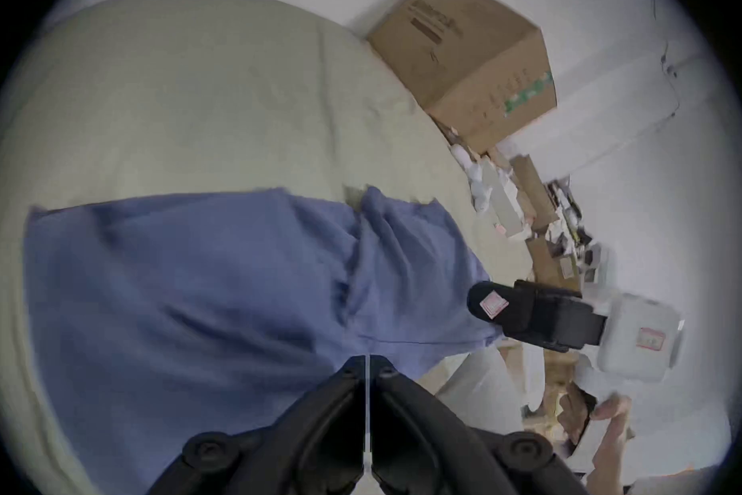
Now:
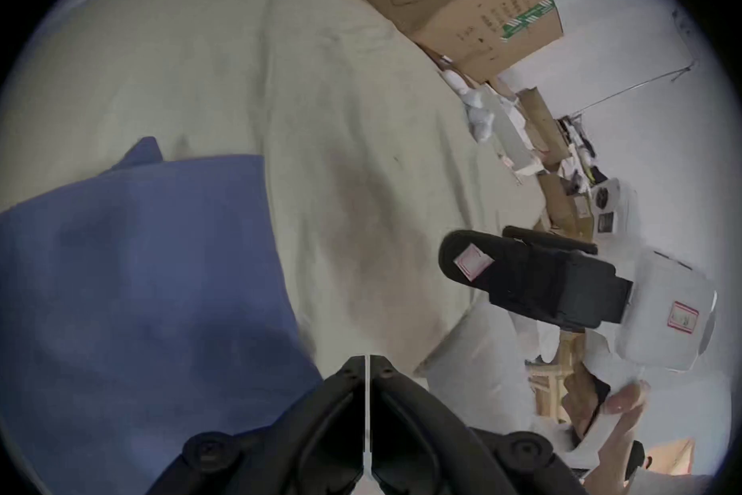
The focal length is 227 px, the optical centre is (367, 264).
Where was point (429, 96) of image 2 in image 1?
[442, 171]
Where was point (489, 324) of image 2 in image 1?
[488, 365]
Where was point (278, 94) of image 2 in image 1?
[342, 161]
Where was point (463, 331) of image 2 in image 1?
[466, 371]
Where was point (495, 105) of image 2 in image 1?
[493, 178]
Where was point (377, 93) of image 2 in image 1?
[408, 169]
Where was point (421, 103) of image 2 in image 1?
[437, 179]
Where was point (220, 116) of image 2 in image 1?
[301, 170]
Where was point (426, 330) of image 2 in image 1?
[442, 364]
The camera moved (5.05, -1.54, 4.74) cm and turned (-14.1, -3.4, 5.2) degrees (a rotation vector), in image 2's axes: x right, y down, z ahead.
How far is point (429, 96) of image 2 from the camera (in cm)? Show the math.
Same point in image 1: (442, 171)
Lens distortion: too large to triangulate
Depth by eye ≈ 31.7 cm
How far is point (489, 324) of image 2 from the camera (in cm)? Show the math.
Same point in image 1: (488, 365)
Lens distortion: too large to triangulate
Depth by eye ≈ 23.1 cm
